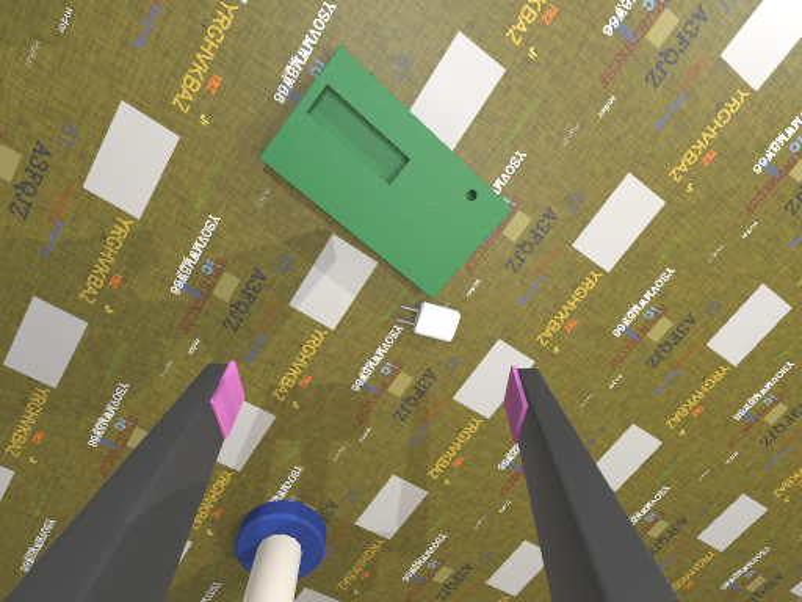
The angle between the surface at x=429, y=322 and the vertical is 89 deg.
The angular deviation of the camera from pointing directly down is 19 deg.
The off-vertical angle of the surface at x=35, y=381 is 90 deg.
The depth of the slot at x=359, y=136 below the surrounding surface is 1cm.
